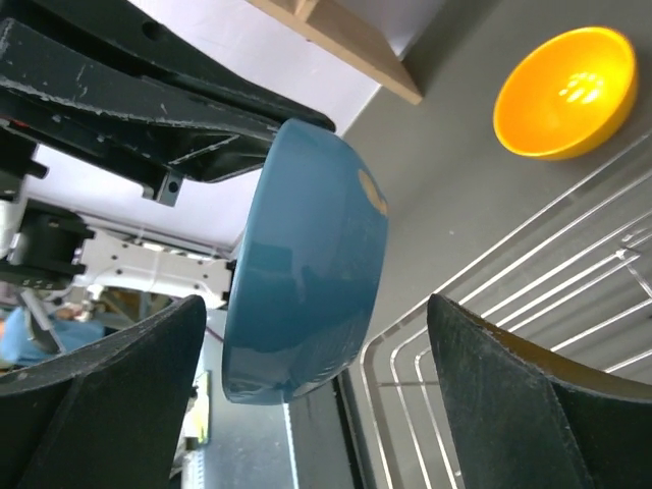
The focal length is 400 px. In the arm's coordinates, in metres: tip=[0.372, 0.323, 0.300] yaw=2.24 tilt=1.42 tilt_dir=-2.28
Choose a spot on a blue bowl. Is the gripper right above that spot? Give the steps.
Blue bowl: at (309, 267)
Going straight down, the gripper lands at: (604, 372)
Error right in the image ≈ 0.026 m (as if seen from straight overhead; perspective puts the point's pixel left of the landing spot)
Error up in the image ≈ 0.000 m
Image right, in the arm's axes = (cos(yaw), sin(yaw)) = (cos(2.24), sin(2.24)) = (-0.620, 0.784)
Image up, in the arm's axes = (-sin(yaw), cos(yaw)) = (-0.784, -0.620)
Move = error right × image right + error up × image up = 0.026 × (-0.620, 0.784) + 0.000 × (-0.784, -0.620) = (-0.016, 0.020) m
Target = tip + move = (0.372, 0.323) + (-0.016, 0.020) = (0.356, 0.343) m
Distance to move = √((-0.016)² + 0.020²) = 0.026 m
Lined up (within 0.02 m)? 0.026 ≥ 0.02, so no
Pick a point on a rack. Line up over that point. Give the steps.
Rack: at (564, 280)
Going straight down, the gripper lands at: (604, 372)
Error right in the image ≈ -0.010 m
Error up in the image ≈ 0.079 m
Image right, in the arm's axes = (cos(yaw), sin(yaw)) = (cos(2.24), sin(2.24)) = (-0.620, 0.784)
Image up, in the arm's axes = (-sin(yaw), cos(yaw)) = (-0.784, -0.620)
Move = error right × image right + error up × image up = -0.010 × (-0.620, 0.784) + 0.079 × (-0.784, -0.620) = (-0.056, -0.057) m
Target = tip + move = (0.372, 0.323) + (-0.056, -0.057) = (0.316, 0.266) m
Distance to move = √((-0.056)² + (-0.057)²) = 0.080 m
Lined up before the move (within 0.02 m)? 0.080 ≥ 0.02, so no
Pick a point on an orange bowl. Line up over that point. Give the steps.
Orange bowl: at (564, 101)
Going straight down, the gripper lands at: (604, 372)
Error right in the image ≈ 0.042 m (as if seen from straight overhead; perspective puts the point's pixel left of the landing spot)
Error up in the image ≈ 0.235 m
Image right, in the arm's axes = (cos(yaw), sin(yaw)) = (cos(2.24), sin(2.24)) = (-0.620, 0.784)
Image up, in the arm's axes = (-sin(yaw), cos(yaw)) = (-0.784, -0.620)
Move = error right × image right + error up × image up = 0.042 × (-0.620, 0.784) + 0.235 × (-0.784, -0.620) = (-0.210, -0.113) m
Target = tip + move = (0.372, 0.323) + (-0.210, -0.113) = (0.162, 0.210) m
Distance to move = √((-0.210)² + (-0.113)²) = 0.238 m
Lined up before the move (within 0.02 m)? 0.238 ≥ 0.02, so no
